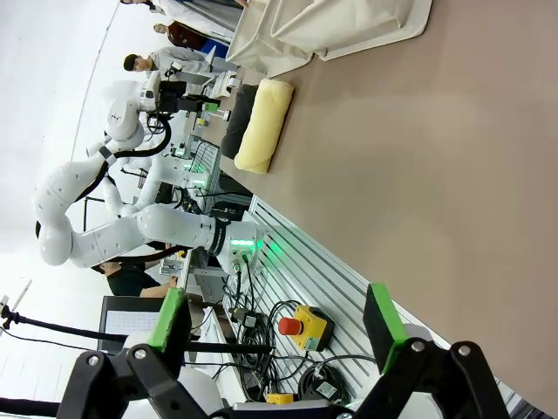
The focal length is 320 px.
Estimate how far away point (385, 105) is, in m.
0.396
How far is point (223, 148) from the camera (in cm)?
86.6
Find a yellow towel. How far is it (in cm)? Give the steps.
Pixel: (274, 95)
Opposite edges: (249, 170), (279, 81)
Size in pixels = √((279 − 249)² + (170 − 81)²) = 94 px
Physical size ≈ 20.6 cm
Distance from the camera = focal length × physical size / size in pixels = 320 × 20.6 / 94 = 70.1 cm
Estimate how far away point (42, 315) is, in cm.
320.6
